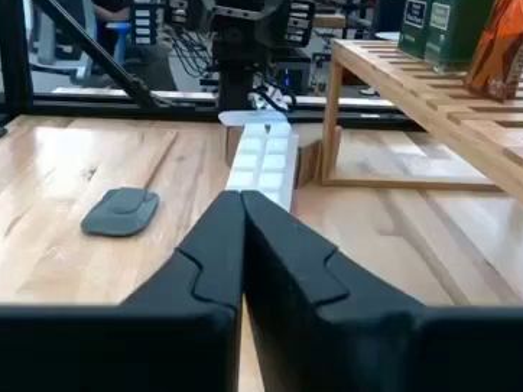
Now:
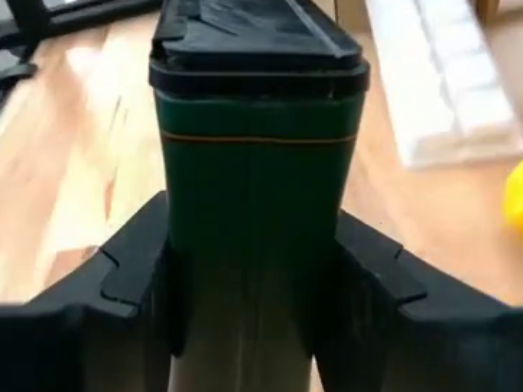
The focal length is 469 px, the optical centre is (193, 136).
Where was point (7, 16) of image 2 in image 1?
[0, 90]
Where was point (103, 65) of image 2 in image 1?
[56, 143]
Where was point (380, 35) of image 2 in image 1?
[232, 168]
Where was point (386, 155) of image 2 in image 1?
hidden
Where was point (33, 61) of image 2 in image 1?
[7, 127]
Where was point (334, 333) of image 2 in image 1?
on the gripper
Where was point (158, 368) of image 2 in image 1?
on the gripper
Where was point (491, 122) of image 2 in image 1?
hidden
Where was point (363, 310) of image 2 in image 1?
on the gripper
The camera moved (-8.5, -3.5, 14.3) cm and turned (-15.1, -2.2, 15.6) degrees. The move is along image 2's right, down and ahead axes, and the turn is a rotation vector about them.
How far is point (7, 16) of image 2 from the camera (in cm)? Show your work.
In image 1: (0, 90)
Lens distortion: small
Corrected for the turn = (0, 90) rotated by (15.1, 2.2, -15.6) degrees = (-10, 17)
Disparity in x = -10 − 7 = -17 px
Pixels from centre = -10 − 193 = -203 px
Depth = (focal length × move right − pixels from centre × move ahead) ÷ disparity = (469 × (-8.5) − (-203) × 14.3) ÷ (-17) = (-3986.5 − (-2902.9)) ÷ (-17) = -1083.6 ÷ (-17) = 63.7 cm
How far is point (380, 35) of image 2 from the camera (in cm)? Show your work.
In image 1: (232, 168)
Lens distortion: small
Corrected for the turn = (232, 168) rotated by (15.1, 2.2, -15.6) degrees = (241, 30)
Disparity in x = 241 − 380 = -139 px
Pixels from centre = 241 − 193 = 48 px
Depth = (focal length × move right − pixels from centre × move ahead) ÷ disparity = (469 × (-8.5) − 48 × 14.3) ÷ (-139) = (-3986.5 − 686.4) ÷ (-139) = -4672.9 ÷ (-139) = 33.6 cm
